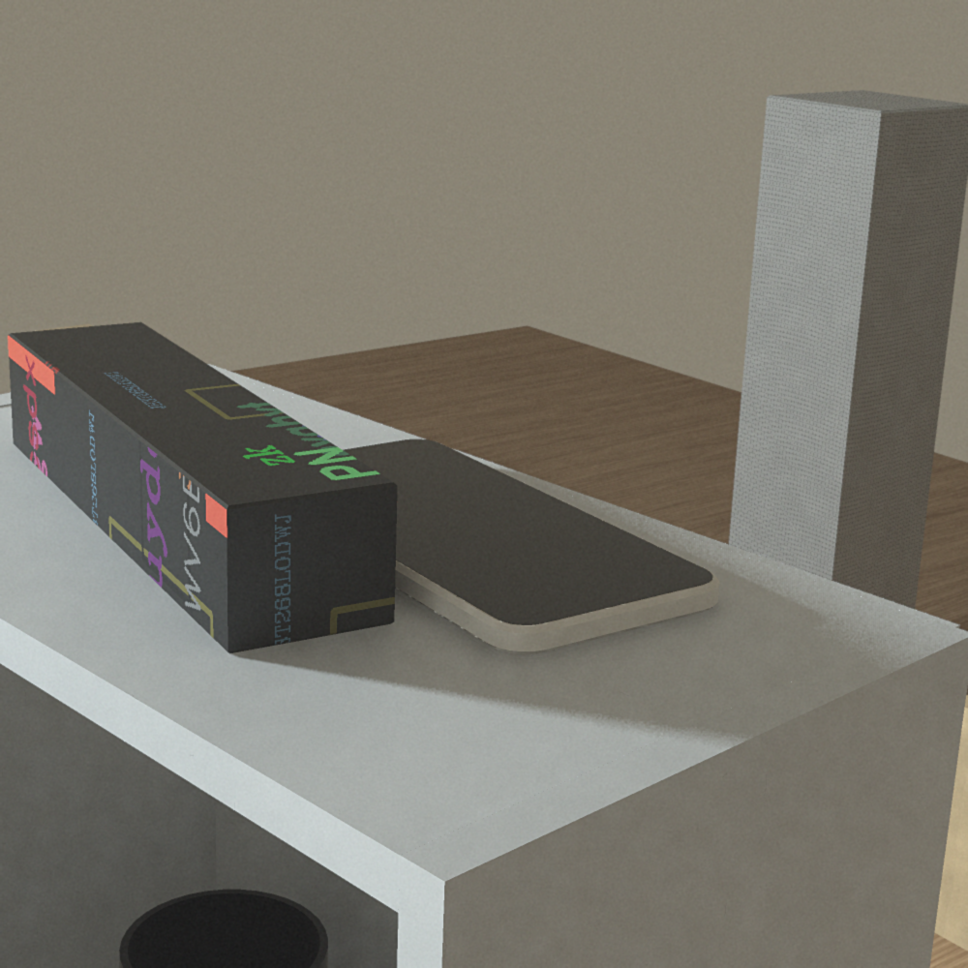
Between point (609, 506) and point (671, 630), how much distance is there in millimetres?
101

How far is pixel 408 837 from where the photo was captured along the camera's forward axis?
365mm

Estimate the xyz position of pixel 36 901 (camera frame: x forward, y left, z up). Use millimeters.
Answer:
(722, 183, -170)

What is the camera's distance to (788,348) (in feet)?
11.013

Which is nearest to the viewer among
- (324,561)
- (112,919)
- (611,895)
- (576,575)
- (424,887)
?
(424,887)

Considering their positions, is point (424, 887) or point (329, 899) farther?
point (329, 899)

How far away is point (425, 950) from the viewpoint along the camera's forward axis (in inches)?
14.08

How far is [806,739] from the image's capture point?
43.1 cm

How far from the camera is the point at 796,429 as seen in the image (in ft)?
11.077

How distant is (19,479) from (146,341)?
0.204 feet

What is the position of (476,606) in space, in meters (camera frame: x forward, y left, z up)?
(0.464, 0.002, -0.032)

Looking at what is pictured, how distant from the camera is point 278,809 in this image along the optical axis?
388 mm

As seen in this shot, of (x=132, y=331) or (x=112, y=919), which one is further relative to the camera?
(x=112, y=919)

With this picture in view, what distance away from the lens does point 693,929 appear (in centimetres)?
41.7

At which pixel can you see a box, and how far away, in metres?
(207, 485), 0.451 metres

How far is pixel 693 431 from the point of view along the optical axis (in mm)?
5704

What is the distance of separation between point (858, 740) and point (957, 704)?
0.157 feet

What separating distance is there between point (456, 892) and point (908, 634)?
178 mm
